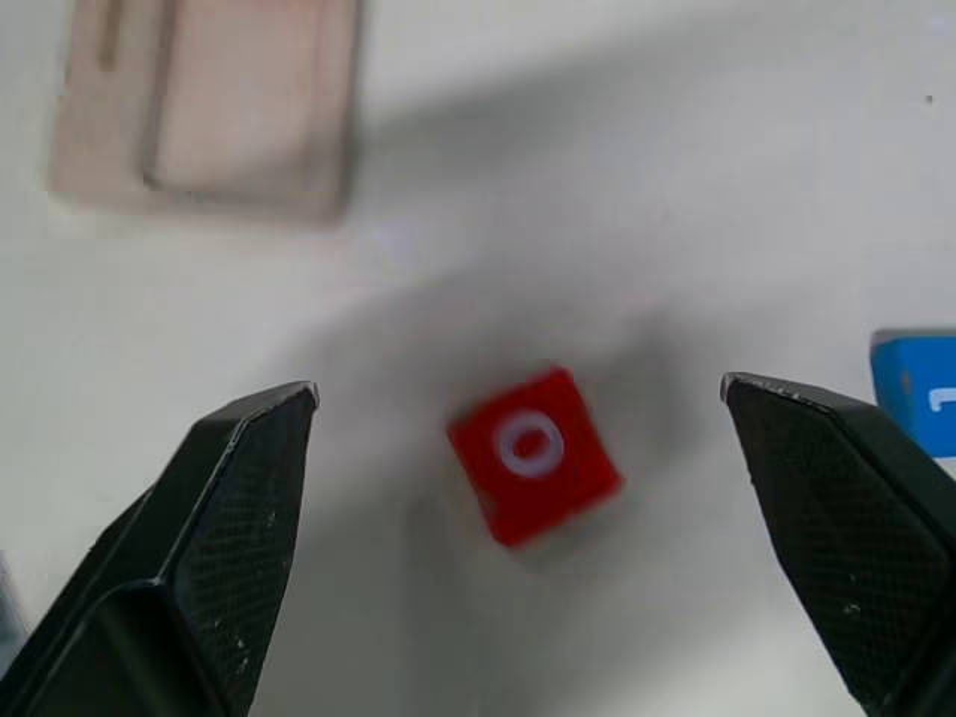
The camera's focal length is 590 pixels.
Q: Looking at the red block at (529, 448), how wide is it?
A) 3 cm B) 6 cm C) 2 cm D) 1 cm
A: A
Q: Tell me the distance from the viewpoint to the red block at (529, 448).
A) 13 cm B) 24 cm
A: A
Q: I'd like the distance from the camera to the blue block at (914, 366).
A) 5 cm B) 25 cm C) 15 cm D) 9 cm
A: C
